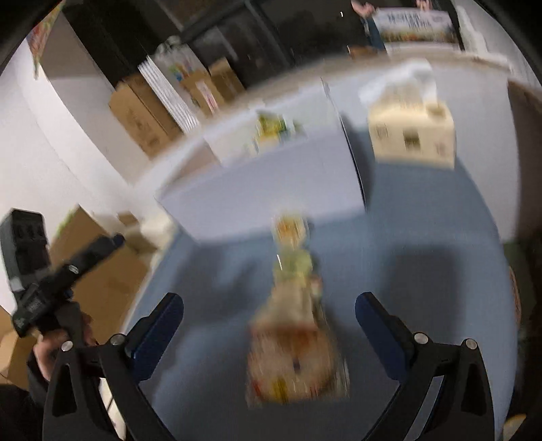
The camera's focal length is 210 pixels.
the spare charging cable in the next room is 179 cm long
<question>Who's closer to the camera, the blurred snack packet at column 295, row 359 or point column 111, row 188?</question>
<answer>the blurred snack packet at column 295, row 359</answer>
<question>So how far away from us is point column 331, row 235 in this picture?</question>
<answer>around 9 in</answer>
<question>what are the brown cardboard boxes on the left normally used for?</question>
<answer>storing or shipping things</answer>
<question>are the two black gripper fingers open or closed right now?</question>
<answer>open</answer>
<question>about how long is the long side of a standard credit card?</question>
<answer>about 8.6 cm</answer>
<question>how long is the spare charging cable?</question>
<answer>179 cm</answer>
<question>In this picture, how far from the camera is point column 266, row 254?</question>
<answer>around 11 in</answer>
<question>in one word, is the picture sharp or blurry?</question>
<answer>blurry</answer>
